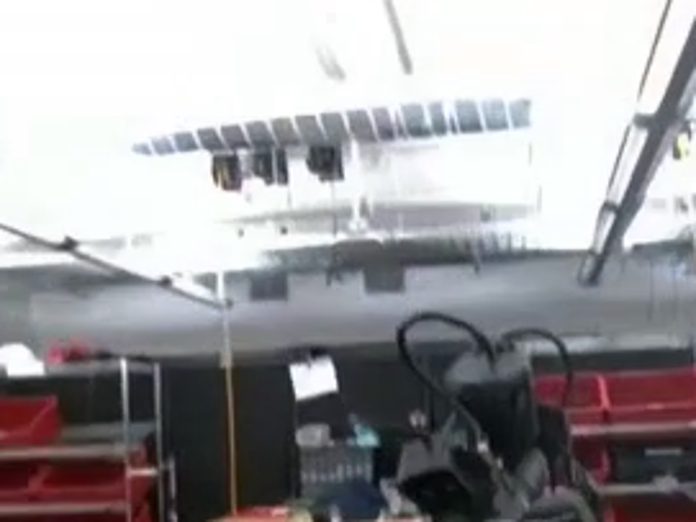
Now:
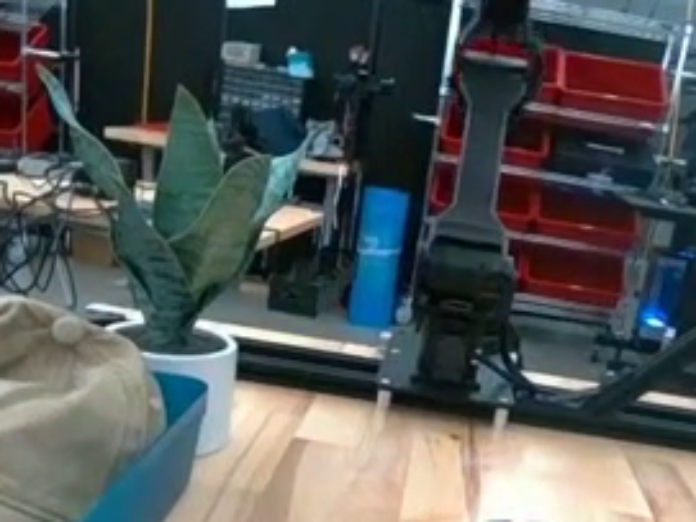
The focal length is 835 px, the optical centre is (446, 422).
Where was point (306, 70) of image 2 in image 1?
[373, 439]
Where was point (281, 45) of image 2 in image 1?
[347, 421]
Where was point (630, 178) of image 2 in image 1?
[695, 474]
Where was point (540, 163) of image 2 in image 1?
[605, 478]
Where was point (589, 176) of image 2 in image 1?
[655, 480]
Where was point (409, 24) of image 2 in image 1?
hidden
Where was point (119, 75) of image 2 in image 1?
[209, 475]
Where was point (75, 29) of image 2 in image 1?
[170, 445]
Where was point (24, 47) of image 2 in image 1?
[128, 470]
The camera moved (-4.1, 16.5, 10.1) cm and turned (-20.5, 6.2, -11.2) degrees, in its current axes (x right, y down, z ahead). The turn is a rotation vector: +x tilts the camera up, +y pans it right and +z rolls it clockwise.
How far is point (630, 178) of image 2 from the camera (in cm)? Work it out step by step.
Same point in image 1: (695, 474)
Lens distortion: small
With the camera's turn undone = (695, 474) rotated by (20.5, -6.2, 11.2) degrees = (620, 212)
Shift in y = 212 − 178 = 34 px
Pixels from centre = 212 − 422 = -210 px
Depth = (focal length × move down − pixels from centre × move ahead) / shift = (835 × 16.5 − (-210) × 10.1) / 34 = (13777.5 − (-2121)) / 34 = 15898.5 / 34 = 467.6 cm
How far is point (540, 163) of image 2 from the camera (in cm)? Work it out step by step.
Same point in image 1: (605, 478)
Lens distortion: small
With the camera's turn undone = (605, 478) rotated by (20.5, -6.2, 11.2) degrees = (532, 197)
Shift in y = 197 − 163 = 34 px
Pixels from centre = 197 − 422 = -225 px
Depth = (focal length × move down − pixels from centre × move ahead) / shift = (835 × 16.5 − (-225) × 10.1) / 34 = (13777.5 − (-2272.5)) / 34 = 16050 / 34 = 472.1 cm
